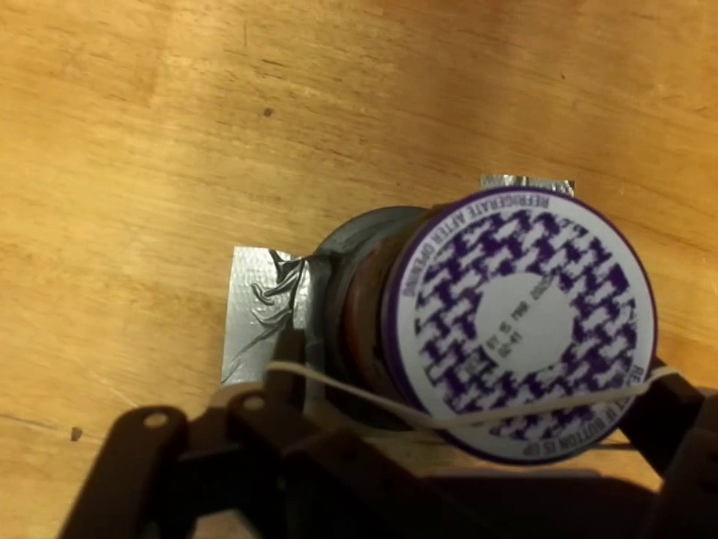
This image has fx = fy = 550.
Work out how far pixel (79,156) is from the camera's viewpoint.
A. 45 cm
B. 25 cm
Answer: B
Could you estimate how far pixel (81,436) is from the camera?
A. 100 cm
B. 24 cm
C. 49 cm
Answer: B
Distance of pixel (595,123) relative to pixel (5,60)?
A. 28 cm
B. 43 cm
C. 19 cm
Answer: A
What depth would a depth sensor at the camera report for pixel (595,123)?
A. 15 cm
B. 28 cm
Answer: B
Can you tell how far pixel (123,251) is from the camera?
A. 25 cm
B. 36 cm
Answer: A
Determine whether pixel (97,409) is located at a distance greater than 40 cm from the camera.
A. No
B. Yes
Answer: A
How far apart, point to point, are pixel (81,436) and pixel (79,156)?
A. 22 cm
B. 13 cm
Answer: B
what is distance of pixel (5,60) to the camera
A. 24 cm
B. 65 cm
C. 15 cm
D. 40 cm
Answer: A
